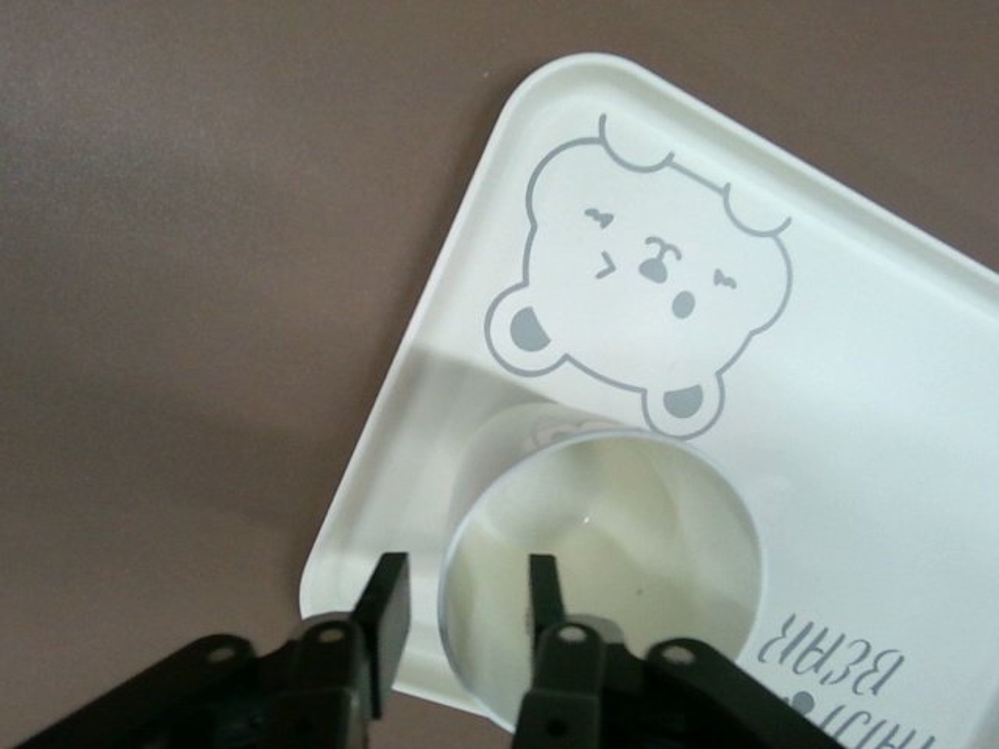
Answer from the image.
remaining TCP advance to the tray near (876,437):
2.6 inches
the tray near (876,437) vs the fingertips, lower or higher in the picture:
higher
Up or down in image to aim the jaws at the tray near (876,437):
up
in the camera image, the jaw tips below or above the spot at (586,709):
above
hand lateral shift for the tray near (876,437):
right: 5.9 inches
